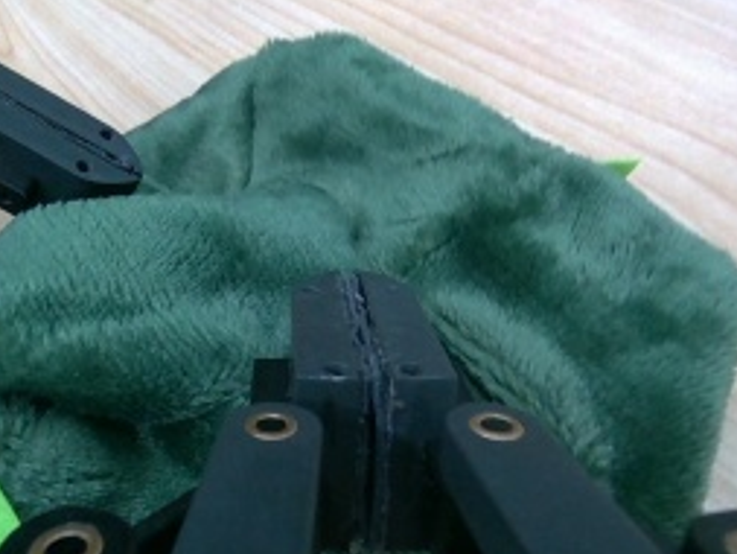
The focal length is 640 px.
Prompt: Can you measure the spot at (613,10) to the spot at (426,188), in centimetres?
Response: roughly 16.6 centimetres

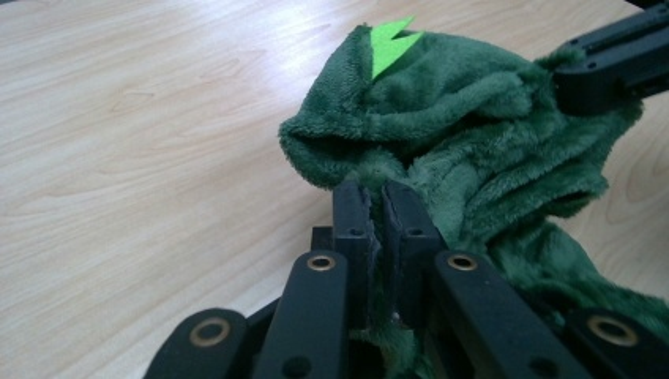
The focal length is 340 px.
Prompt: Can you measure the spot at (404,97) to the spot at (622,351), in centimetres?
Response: roughly 10.3 centimetres

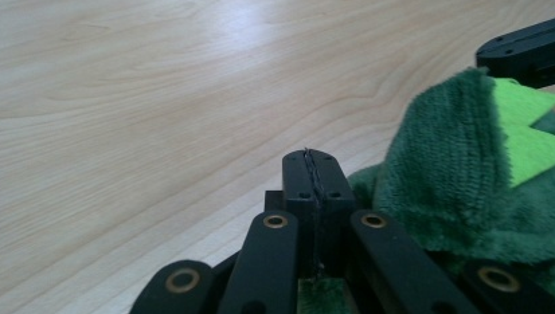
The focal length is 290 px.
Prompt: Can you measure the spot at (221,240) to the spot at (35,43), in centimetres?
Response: roughly 19.6 centimetres

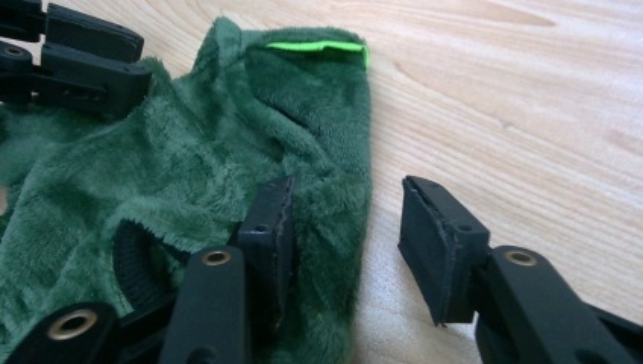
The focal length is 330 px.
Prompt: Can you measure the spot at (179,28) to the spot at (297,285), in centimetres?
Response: roughly 18.5 centimetres

